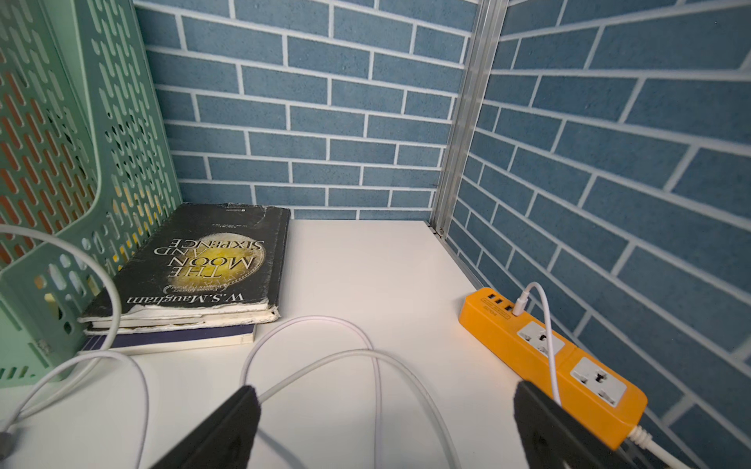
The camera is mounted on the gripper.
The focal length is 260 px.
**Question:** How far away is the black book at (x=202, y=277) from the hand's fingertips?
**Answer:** approx 25.7 cm

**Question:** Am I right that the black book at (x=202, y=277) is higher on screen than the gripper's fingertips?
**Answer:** yes

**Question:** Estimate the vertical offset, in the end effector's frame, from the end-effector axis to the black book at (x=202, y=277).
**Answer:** down: 6.4 cm

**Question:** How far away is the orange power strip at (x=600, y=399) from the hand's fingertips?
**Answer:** approx 22.2 cm

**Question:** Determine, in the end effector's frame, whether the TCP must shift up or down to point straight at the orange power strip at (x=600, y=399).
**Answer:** down

